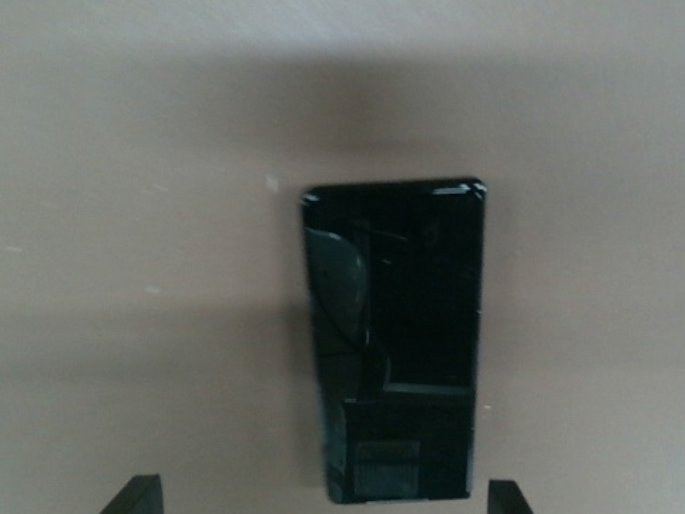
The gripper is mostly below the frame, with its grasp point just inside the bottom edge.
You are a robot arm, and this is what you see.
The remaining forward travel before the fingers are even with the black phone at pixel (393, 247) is 2.4 inches.
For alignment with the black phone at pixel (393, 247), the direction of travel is right.
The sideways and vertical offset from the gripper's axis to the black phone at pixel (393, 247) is 0.9 inches right and 2.8 inches up.
